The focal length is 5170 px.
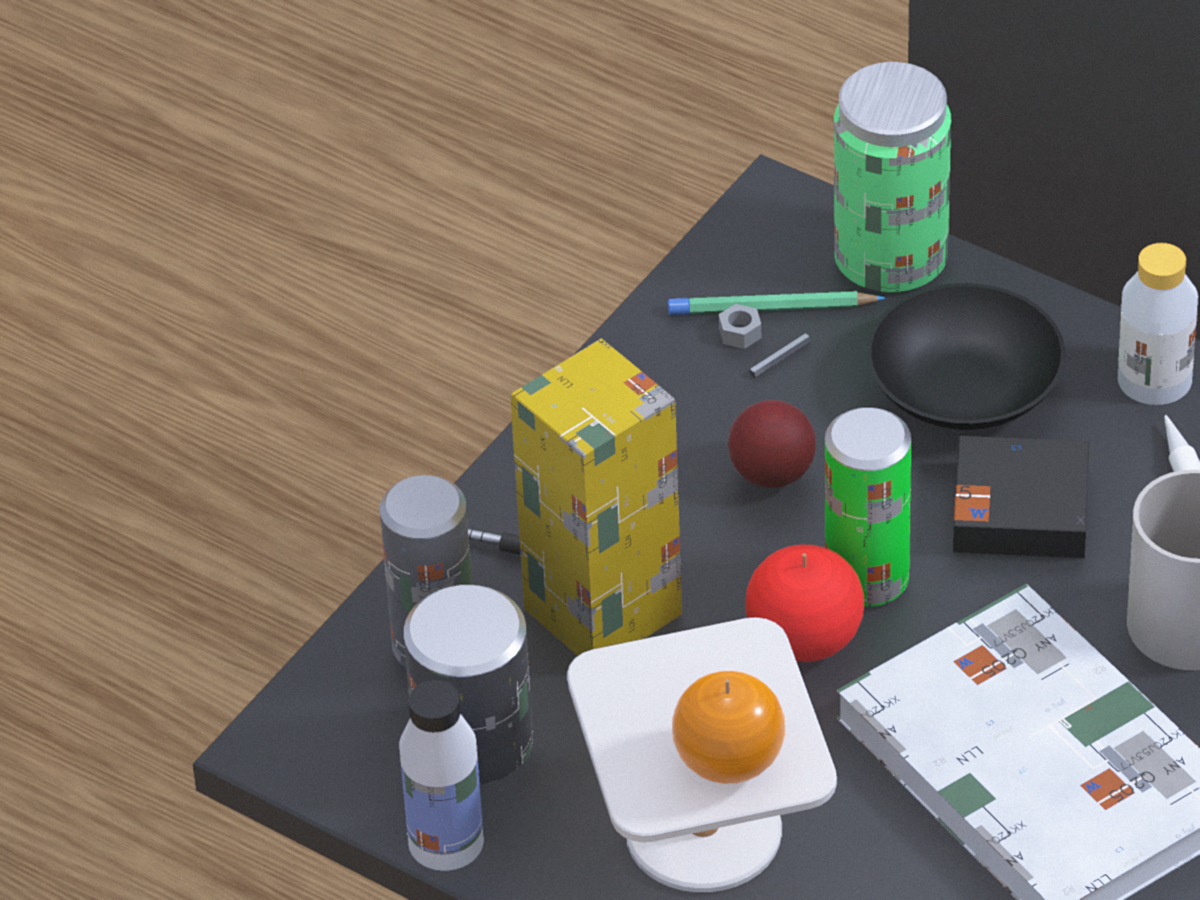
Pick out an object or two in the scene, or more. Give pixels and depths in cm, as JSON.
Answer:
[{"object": "can", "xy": [422, 546], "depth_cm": 314.9}, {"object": "box", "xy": [597, 500], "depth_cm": 313.4}]

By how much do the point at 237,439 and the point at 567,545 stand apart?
4.517ft

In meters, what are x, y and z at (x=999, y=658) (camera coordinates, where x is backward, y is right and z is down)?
(-3.199, 0.247, 0.129)

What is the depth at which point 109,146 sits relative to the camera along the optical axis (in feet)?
15.71

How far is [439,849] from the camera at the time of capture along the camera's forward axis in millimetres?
3116

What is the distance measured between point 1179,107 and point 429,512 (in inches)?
29.17

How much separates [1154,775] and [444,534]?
1.492ft

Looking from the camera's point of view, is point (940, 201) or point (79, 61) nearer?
point (940, 201)

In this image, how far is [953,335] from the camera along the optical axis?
11.230ft

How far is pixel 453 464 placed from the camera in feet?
14.73

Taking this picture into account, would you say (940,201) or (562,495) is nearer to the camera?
(562,495)

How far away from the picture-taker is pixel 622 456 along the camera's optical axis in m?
3.12

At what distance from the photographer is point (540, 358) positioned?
457.8cm

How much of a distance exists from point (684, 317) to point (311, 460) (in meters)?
1.09

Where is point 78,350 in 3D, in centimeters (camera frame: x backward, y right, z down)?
(-460.4, -46.4, -8.9)

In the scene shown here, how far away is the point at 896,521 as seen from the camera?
321.5cm

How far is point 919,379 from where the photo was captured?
340.1 centimetres

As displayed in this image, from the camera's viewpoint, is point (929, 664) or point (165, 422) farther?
point (165, 422)
